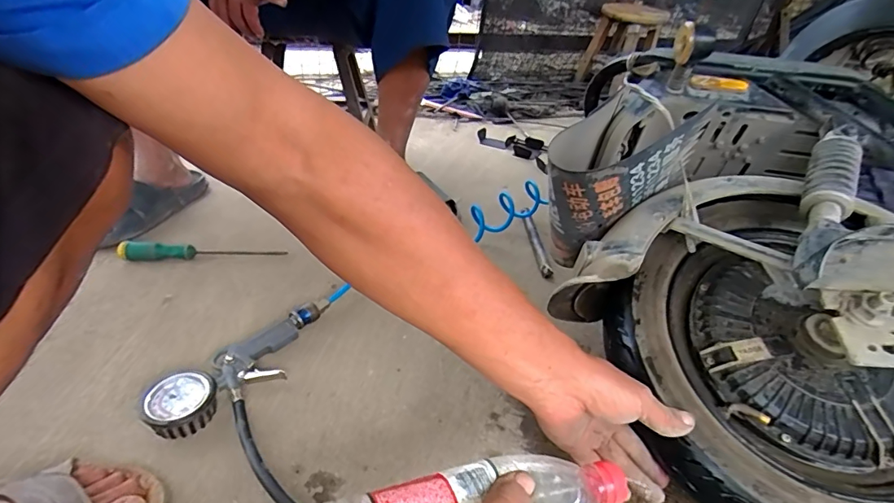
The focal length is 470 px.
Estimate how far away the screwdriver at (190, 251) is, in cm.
77.1
